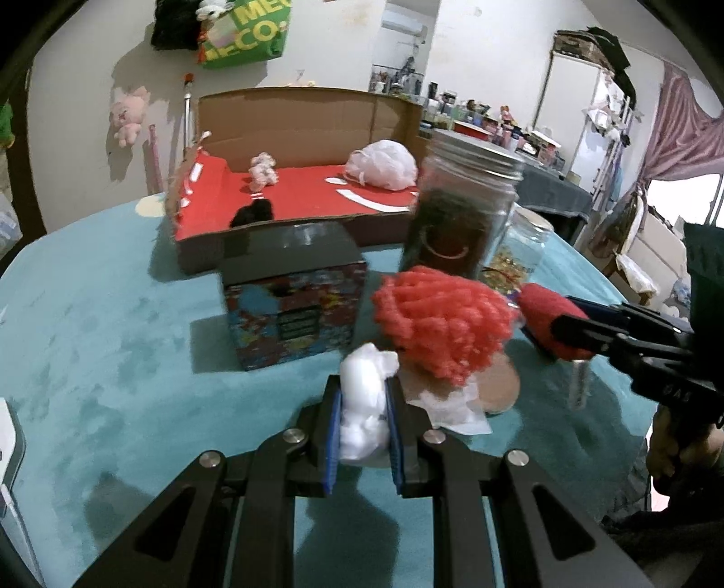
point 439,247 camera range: 15.5 centimetres.
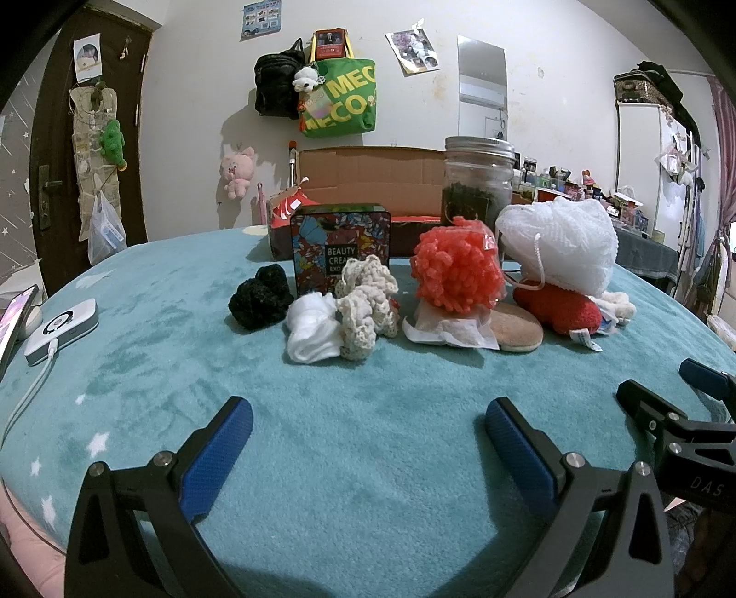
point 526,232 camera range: 15.4 centimetres.
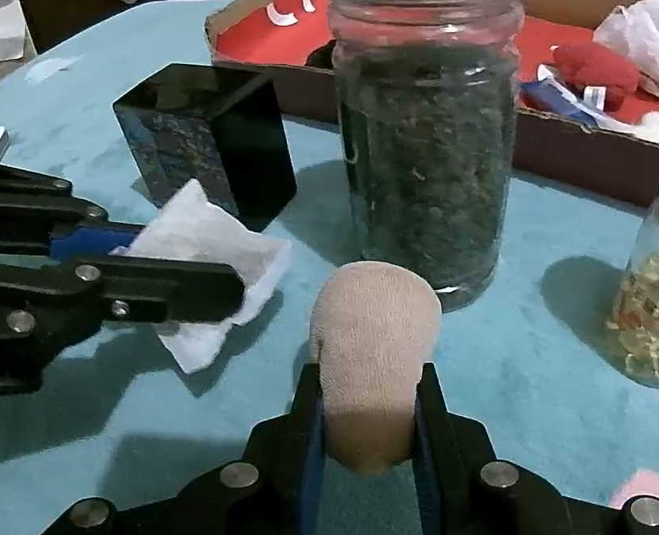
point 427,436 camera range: 8.6 centimetres.
